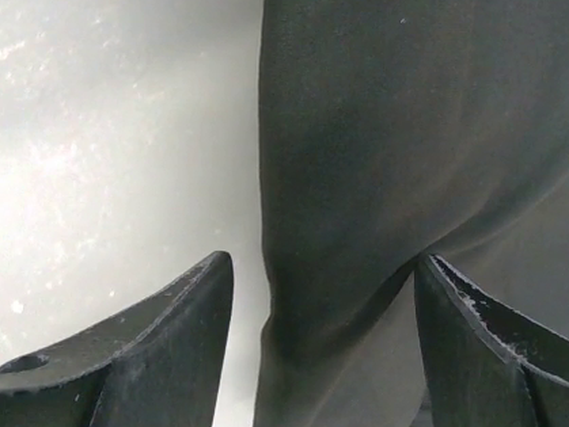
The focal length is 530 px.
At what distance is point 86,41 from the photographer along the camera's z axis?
0.595ft

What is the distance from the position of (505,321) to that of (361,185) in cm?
4.8

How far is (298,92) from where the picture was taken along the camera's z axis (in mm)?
118

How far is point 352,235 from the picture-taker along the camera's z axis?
128 mm

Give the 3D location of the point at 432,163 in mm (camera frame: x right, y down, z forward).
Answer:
(38, -13, 133)

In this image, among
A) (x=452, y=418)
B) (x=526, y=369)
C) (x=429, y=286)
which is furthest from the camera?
(x=429, y=286)

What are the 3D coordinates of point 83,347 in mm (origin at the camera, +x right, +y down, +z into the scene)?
(-30, 20, 85)

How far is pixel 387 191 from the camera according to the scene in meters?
0.128

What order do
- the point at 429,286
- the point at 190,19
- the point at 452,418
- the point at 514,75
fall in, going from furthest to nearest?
the point at 190,19 > the point at 514,75 > the point at 429,286 > the point at 452,418

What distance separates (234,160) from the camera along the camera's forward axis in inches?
7.84

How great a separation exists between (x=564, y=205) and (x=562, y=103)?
44 mm

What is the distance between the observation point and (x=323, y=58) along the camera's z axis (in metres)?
0.118

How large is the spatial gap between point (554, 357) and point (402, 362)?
0.305ft

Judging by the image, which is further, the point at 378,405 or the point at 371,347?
the point at 378,405

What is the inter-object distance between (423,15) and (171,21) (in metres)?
0.095

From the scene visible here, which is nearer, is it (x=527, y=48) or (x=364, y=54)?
(x=364, y=54)

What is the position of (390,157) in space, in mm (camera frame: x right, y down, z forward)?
(26, -13, 126)

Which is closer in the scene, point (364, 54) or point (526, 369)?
point (526, 369)

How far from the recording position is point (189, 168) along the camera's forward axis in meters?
0.199

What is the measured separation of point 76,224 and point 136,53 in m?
0.066

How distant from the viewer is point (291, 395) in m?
0.138

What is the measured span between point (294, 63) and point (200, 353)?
65 mm

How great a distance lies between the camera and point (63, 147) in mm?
192
